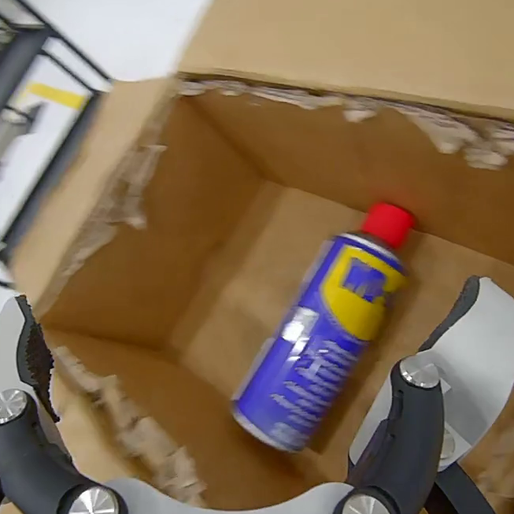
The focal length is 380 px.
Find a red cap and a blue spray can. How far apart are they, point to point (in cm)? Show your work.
Red cap: pixel (389, 222), depth ≈ 28.8 cm
Blue spray can: pixel (301, 367), depth ≈ 26.7 cm
Difference in the image plane ≈ 12.8 cm
Depth difference = 28.8 - 26.7 = 2.1 cm
Distance = sqrt(difference in the image plane^2 + depth difference^2) = sqrt(12.8^2 + 2.1^2) = 13.0 cm
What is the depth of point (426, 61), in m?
0.17
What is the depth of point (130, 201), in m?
0.31
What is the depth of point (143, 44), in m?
2.18
